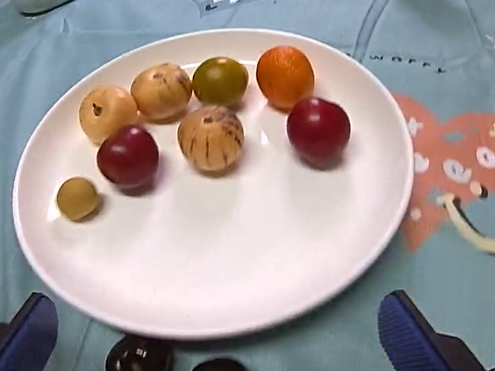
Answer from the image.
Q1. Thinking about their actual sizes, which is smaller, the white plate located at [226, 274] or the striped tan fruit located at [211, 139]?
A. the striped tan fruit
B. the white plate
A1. A

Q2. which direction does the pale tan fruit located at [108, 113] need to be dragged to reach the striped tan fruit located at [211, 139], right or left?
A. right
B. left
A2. A

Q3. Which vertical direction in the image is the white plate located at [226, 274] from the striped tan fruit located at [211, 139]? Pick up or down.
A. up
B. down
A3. B

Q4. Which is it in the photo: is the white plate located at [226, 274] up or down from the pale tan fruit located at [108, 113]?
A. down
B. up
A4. A

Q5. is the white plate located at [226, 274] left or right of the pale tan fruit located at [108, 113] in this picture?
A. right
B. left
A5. A

